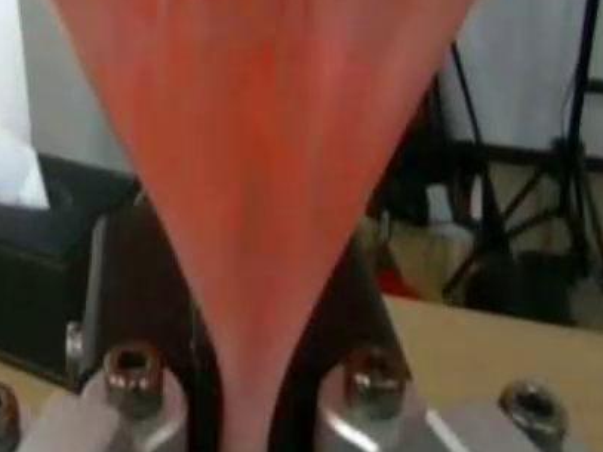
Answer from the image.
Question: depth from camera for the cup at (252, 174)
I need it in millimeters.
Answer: Maybe 86 mm.

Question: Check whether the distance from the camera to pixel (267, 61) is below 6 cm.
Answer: Nope.

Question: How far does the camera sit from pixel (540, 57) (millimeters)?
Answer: 2658 mm.

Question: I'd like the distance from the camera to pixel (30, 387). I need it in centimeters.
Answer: Somewhere near 54.6 cm.

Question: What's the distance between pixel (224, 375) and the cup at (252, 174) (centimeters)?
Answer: It comes to 2.3 cm.

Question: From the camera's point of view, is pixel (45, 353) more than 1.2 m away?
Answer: Nope.

